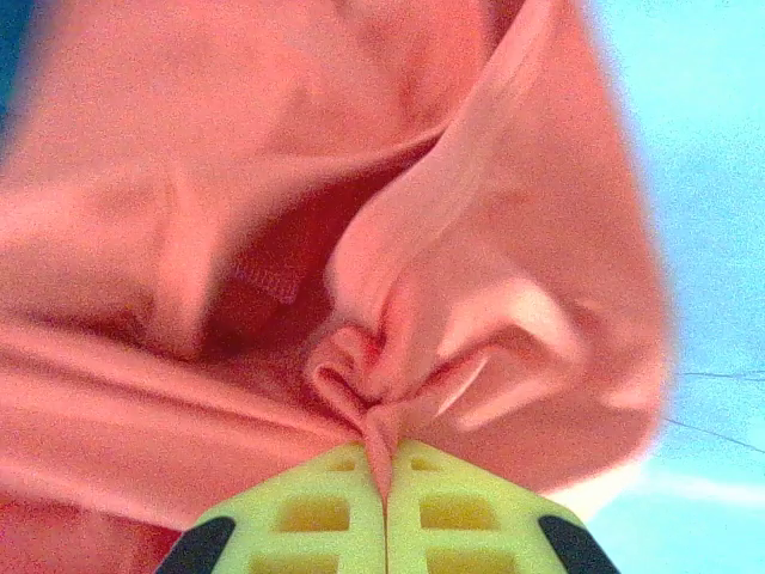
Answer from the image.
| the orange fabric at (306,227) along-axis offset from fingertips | 2.7 in |
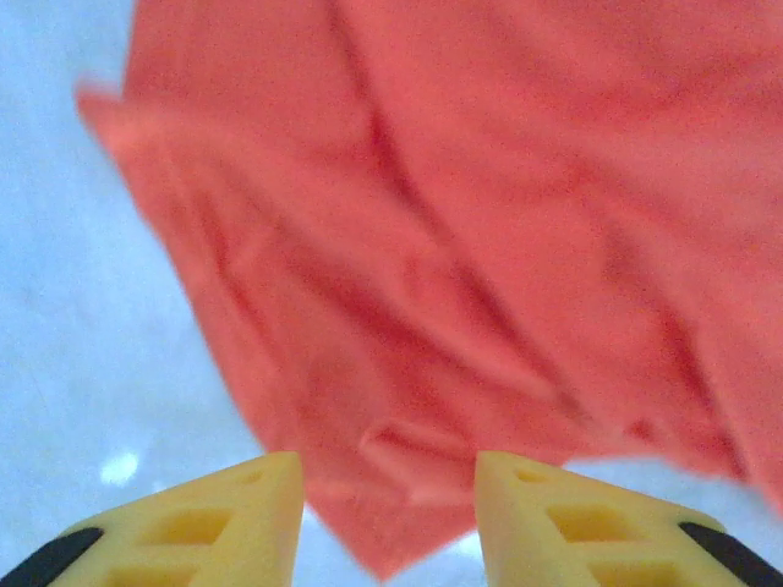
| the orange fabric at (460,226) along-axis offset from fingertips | 4.1 in |
